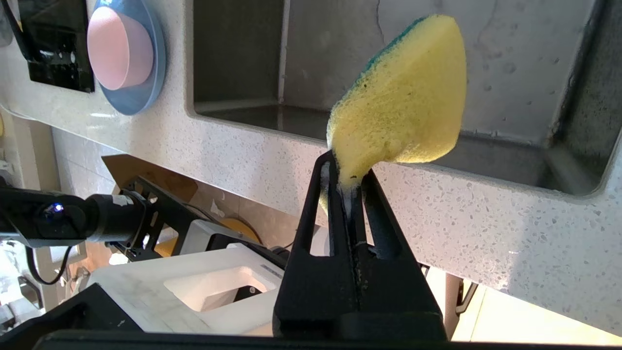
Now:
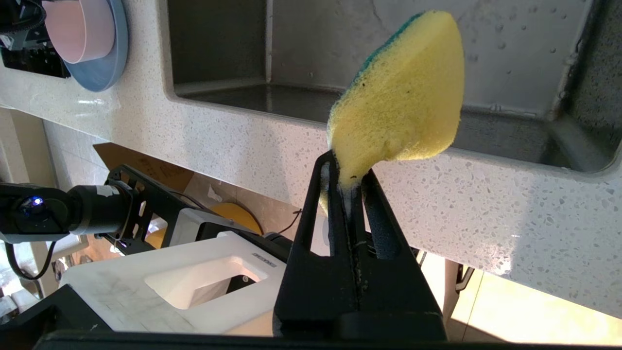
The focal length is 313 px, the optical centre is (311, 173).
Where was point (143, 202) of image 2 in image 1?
[155, 212]
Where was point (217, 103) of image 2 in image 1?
[235, 121]
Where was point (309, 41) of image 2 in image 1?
[321, 67]
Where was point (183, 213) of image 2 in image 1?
[195, 224]
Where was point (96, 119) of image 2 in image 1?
[115, 132]
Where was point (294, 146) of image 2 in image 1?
[307, 163]
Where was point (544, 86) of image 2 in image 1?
[539, 116]
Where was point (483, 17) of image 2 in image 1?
[483, 51]
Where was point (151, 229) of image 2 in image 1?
[161, 239]
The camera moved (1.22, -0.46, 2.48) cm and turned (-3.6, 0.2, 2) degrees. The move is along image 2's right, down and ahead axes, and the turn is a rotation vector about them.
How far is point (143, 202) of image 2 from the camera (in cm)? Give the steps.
In image 1: (155, 212)
Lens distortion: small
Corrected for the turn = (155, 212) rotated by (3.6, -0.2, -2) degrees = (156, 198)
Parallax in x = 156 − 143 = 13 px
Pixels from centre = 156 − 311 = -155 px
Depth = (focal length × move right − pixels from centre × move ahead) ÷ parallax = (313 × 1.22 − (-155) × 2.48) ÷ 13 = (381.86 − (-384.4)) ÷ 13 = 766.26 ÷ 13 = 58.9 cm
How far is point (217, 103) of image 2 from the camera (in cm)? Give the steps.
In image 1: (235, 121)
Lens distortion: small
Corrected for the turn = (235, 121) rotated by (3.6, -0.2, -2) degrees = (231, 103)
Parallax in x = 231 − 217 = 14 px
Pixels from centre = 231 − 311 = -80 px
Depth = (focal length × move right − pixels from centre × move ahead) ÷ parallax = (313 × 1.22 − (-80) × 2.48) ÷ 14 = (381.86 − (-198.4)) ÷ 14 = 580.26 ÷ 14 = 41.4 cm
